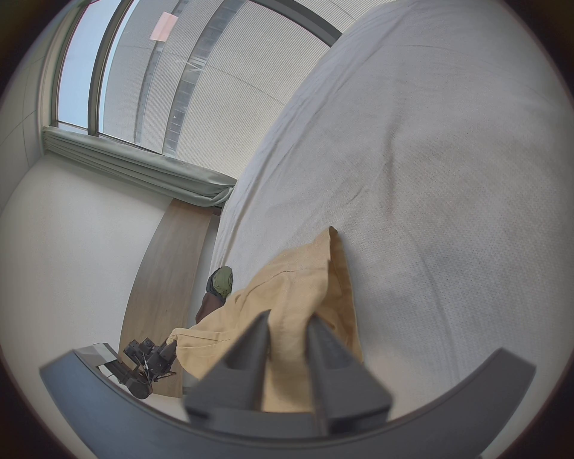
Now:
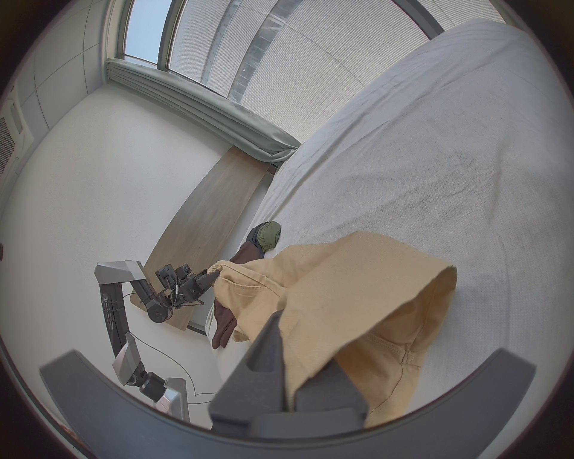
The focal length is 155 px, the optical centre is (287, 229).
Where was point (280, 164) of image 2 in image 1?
[223, 205]
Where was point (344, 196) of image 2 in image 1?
[270, 227]
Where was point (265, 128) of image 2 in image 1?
[200, 173]
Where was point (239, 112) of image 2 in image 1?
[172, 164]
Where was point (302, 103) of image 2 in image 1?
[228, 142]
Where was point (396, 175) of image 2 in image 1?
[303, 196]
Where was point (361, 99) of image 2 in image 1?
[276, 125]
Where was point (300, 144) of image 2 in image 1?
[236, 181]
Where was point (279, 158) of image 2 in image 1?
[220, 199]
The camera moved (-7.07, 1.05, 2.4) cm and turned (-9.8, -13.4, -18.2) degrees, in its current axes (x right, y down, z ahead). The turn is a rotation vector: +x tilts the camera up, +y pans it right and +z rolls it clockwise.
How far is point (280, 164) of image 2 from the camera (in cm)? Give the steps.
Same point in image 1: (223, 205)
Lens distortion: small
With the camera's turn undone = (223, 205) rotated by (9.8, 13.4, 18.2) degrees = (274, 166)
Shift in x = 274 − 280 = -6 px, too small to triangulate
Depth ≈ 132.9 cm
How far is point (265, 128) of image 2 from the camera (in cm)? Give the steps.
Same point in image 1: (200, 173)
Lens distortion: too large to triangulate
Depth ≈ 110.2 cm
